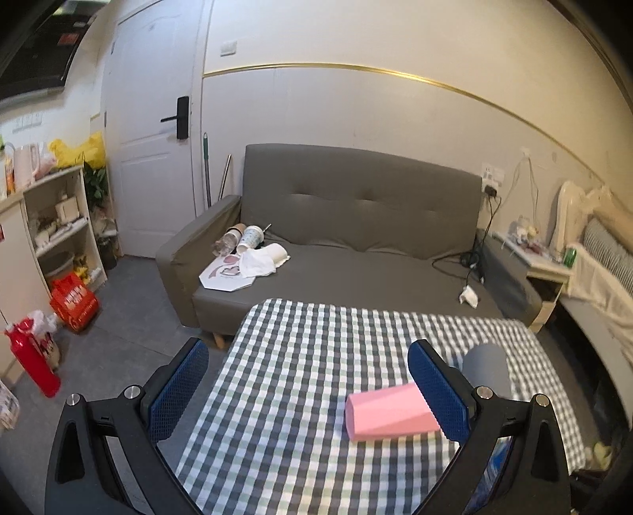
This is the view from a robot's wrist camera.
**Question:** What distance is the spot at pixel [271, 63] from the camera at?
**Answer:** Around 84.6 centimetres.

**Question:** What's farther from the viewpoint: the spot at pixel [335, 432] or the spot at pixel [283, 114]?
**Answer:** The spot at pixel [283, 114], it's more distant.

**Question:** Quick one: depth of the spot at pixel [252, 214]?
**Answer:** Roughly 110.7 centimetres.

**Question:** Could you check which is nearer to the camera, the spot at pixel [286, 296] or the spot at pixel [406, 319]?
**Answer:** It looks like the spot at pixel [406, 319] is nearer.

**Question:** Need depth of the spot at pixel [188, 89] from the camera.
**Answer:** Close to 93.0 centimetres.

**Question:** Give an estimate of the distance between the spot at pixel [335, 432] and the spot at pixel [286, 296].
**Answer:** Estimated: 57.0 centimetres.

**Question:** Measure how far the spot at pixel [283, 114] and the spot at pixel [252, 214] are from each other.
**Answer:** I get 51.2 centimetres.

